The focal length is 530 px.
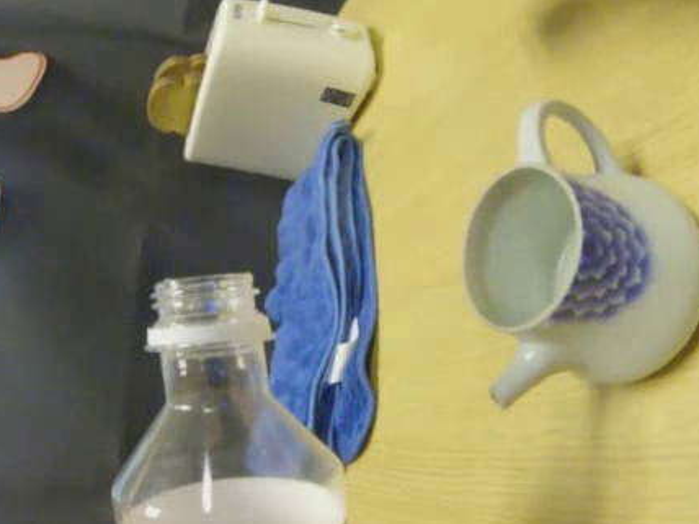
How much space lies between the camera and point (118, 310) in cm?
50.1

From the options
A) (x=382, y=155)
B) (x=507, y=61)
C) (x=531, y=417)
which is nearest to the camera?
(x=531, y=417)

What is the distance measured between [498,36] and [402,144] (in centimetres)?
15.0

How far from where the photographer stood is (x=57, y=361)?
1.495 ft

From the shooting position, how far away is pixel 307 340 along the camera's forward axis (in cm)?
47.5

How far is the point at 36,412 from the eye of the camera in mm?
432

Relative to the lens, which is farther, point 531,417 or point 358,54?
point 358,54

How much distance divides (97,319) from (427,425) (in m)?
0.357

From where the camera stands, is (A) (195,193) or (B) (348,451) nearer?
(B) (348,451)

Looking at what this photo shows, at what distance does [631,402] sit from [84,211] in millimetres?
553

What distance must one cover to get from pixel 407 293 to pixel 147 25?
47.4cm

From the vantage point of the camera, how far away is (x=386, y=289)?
0.418 m

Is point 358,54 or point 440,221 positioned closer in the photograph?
point 440,221

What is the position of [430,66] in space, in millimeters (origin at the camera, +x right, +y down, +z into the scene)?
(74, -186, 408)

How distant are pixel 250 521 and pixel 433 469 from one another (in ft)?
0.751

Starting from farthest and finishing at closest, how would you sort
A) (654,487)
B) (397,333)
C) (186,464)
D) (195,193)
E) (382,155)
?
(195,193), (382,155), (397,333), (654,487), (186,464)

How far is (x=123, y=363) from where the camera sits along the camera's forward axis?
48.6 cm

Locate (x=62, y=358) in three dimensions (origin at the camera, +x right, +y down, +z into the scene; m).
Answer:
(-0.287, 0.104, 0.458)

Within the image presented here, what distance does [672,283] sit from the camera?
0.146 meters

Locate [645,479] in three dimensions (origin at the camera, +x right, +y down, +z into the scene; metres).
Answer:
(0.120, 0.084, 0.163)

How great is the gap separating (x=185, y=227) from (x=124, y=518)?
50.7 cm

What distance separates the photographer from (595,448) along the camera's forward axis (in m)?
0.195

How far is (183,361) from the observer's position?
11.3 cm
